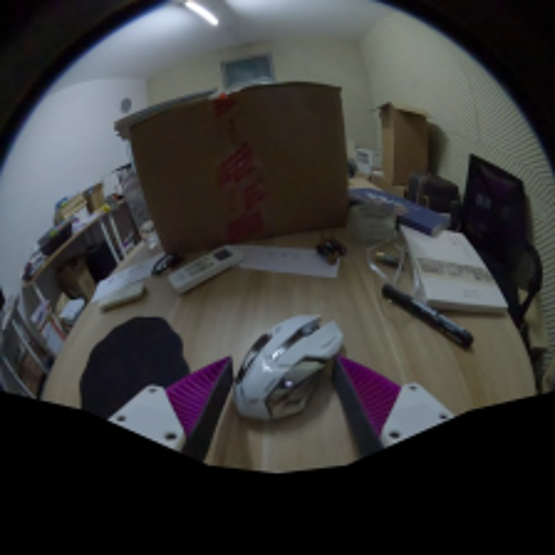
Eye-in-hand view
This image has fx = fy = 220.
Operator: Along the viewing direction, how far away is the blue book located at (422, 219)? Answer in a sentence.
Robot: The image puts the blue book located at (422, 219) at a depth of 39.1 cm.
